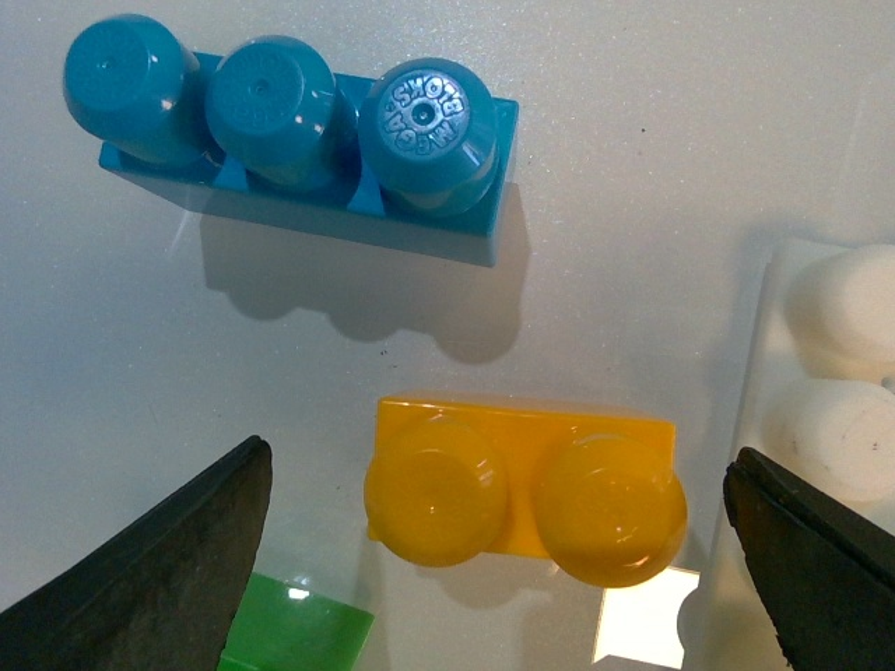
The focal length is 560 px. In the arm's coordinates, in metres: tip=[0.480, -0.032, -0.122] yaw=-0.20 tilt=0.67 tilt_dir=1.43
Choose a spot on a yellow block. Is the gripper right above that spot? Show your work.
Yellow block: at (525, 489)
Where the gripper would land: (494, 459)
Error right in the picture: about 0.006 m
Error up in the picture: about -0.007 m
Picture right, in the arm's axes = (cos(yaw), sin(yaw)) = (cos(-0.20), sin(-0.20)) = (0.980, -0.199)
Picture up, in the arm's axes = (-sin(yaw), cos(yaw)) = (0.199, 0.980)
Move = error right * picture right + error up * picture up = 0.006 * (0.980, -0.199) + (-0.007) * (0.199, 0.980) = (0.004, -0.008) m
Target = tip + move = (0.480, -0.032) + (0.004, -0.008) = (0.484, -0.040) m
Length of the move = sqrt(0.004^2 + (-0.008)^2) = 0.009 m
Lined up (within 0.02 m)? 0.009 < 0.02, so yes
